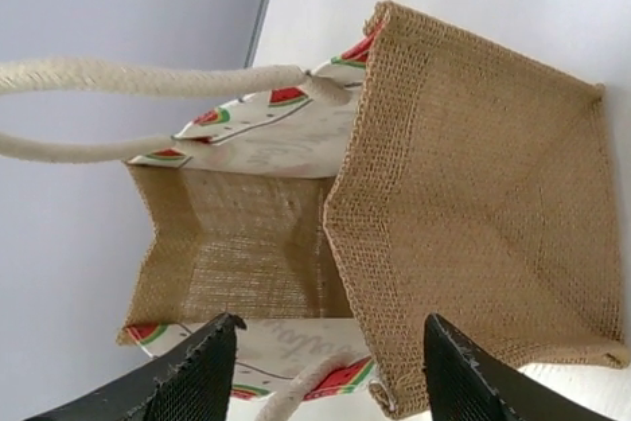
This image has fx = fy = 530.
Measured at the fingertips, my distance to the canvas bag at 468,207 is 3.5 in.
